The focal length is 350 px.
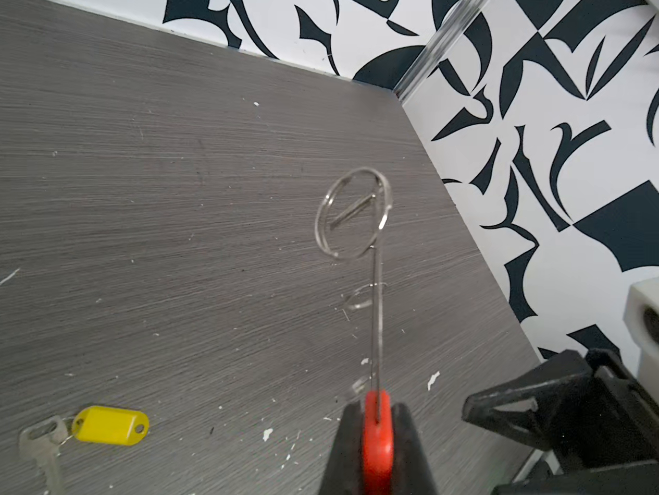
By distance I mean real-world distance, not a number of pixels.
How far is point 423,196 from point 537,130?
0.834 feet

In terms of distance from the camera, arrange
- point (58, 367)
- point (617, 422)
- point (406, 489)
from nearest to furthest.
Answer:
point (406, 489)
point (617, 422)
point (58, 367)

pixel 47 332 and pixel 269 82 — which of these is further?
pixel 269 82

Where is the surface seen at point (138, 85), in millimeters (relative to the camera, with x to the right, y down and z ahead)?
(-234, -190, 457)

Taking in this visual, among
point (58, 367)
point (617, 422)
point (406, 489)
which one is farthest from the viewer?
point (58, 367)

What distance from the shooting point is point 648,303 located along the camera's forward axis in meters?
0.145

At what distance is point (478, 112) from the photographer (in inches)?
28.52

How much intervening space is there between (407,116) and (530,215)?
13.78 inches

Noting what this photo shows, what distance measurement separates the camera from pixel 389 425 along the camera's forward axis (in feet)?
0.258

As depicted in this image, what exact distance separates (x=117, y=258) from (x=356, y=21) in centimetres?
57.5

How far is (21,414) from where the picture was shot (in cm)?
27.9

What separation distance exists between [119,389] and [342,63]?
0.667m

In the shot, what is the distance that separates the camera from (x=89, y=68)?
1.428ft

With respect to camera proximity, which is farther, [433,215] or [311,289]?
[433,215]

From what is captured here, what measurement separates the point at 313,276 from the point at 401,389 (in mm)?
172

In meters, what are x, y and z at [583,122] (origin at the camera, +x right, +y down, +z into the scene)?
(0.459, -0.211, 0.568)

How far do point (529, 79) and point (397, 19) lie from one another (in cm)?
29.0

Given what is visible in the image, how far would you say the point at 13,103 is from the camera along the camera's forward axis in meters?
0.374

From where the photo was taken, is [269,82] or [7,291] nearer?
[7,291]

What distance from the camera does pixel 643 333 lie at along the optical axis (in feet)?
0.504

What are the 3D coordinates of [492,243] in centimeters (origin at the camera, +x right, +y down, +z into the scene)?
(36.2, -0.8, 73.7)

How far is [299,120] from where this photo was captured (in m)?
0.587

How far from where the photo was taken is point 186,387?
1.088 ft
